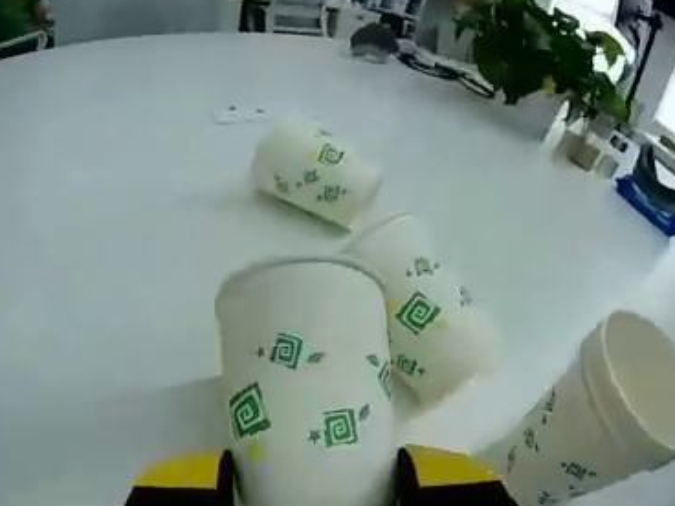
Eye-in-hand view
**Question:** If the robot picked up the leafy plant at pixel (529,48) and carried it to the white paper cup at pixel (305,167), would that object end up farther from the camera or closer to it than where it started?
**Answer:** closer

**Question:** Which way across the photo must the leafy plant be dragged so that it reaches the white paper cup? Answer right or left.
**Answer:** left

**Question:** Is the white paper cup small enough across to fit between gripper fingers set to 2 cm?
**Answer:** No.

**Question:** Down or up in the picture: which way must the white paper cup go to end up at the leafy plant?
**Answer:** up

